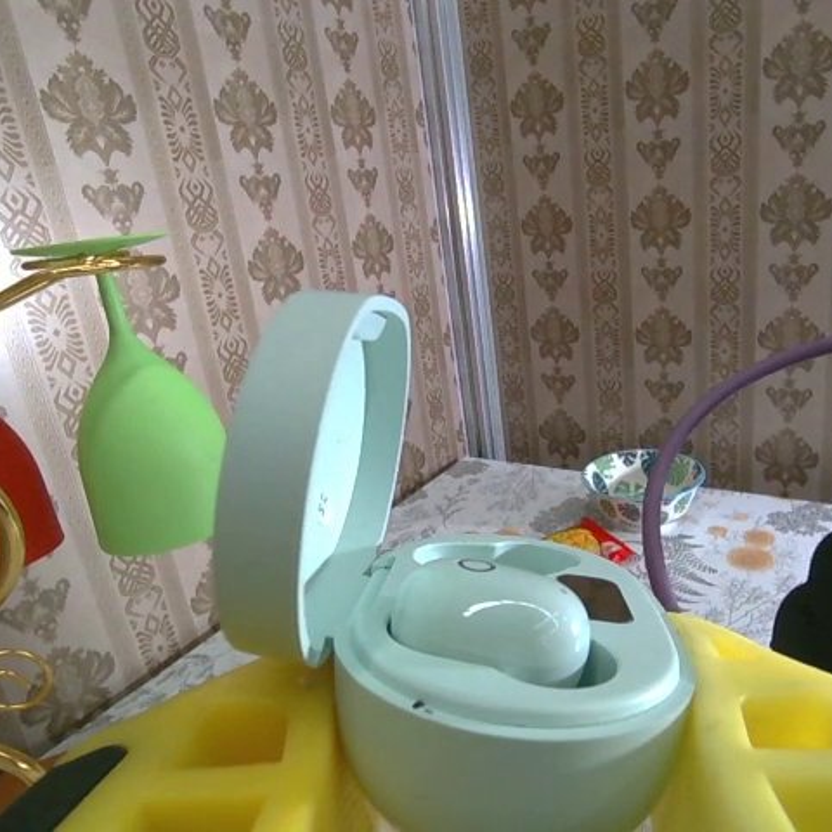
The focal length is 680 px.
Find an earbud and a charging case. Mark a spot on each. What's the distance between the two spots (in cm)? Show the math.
Earbud: at (510, 619), depth ≈ 6.7 cm
Charging case: at (456, 746), depth ≈ 5.7 cm
Offset in the image plane ≈ 0.9 cm
Depth offset = 6.7 - 5.7 = 1.0 cm
Total distance = sqrt(offset in the image plane^2 + depth offset^2) = sqrt(0.9^2 + 1.0^2) = 1.3 cm
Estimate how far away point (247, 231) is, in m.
0.612
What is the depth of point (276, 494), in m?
0.055
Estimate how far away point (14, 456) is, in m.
0.393
